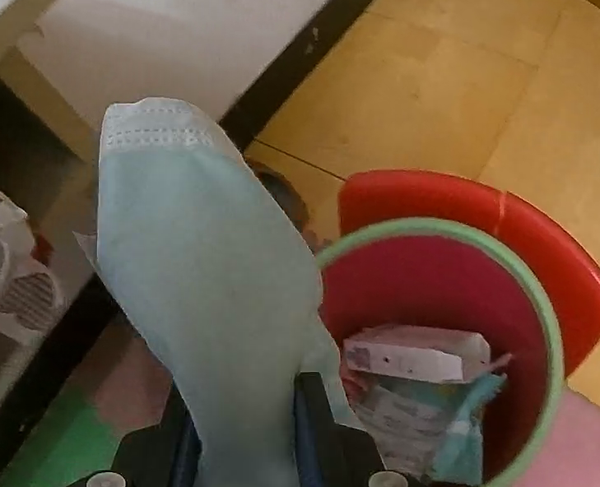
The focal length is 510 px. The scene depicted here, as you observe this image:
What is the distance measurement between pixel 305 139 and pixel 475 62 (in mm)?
452

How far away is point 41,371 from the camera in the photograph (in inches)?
37.03

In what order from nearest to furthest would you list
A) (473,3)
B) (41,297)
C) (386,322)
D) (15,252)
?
(15,252) → (41,297) → (386,322) → (473,3)

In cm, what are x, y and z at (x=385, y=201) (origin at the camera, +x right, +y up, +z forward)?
(7.8, 3.8, 45.5)

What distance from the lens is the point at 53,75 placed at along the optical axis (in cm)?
69.9

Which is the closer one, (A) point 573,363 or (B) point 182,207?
(B) point 182,207

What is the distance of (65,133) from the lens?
1.208ft

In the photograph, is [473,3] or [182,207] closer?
[182,207]

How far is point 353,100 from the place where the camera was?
113.9 centimetres

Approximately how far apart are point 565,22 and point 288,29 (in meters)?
0.717

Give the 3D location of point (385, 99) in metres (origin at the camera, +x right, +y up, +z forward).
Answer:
(0.198, 0.326, 1.118)

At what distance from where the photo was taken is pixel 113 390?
0.961m

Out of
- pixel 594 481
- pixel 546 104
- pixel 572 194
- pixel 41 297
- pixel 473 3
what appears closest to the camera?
pixel 41 297

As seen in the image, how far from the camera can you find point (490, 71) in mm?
1084

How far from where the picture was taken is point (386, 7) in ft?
4.139

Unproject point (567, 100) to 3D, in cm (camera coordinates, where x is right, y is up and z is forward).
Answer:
(60.5, 32.0, 99.7)

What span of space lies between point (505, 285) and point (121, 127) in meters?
0.358

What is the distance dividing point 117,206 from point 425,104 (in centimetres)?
106.2

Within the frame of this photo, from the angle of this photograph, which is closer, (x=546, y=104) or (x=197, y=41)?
(x=197, y=41)

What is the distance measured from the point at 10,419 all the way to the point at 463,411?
0.940 m

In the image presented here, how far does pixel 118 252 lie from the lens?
115 millimetres

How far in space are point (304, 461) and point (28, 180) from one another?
411mm

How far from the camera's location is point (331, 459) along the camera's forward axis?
0.085 metres
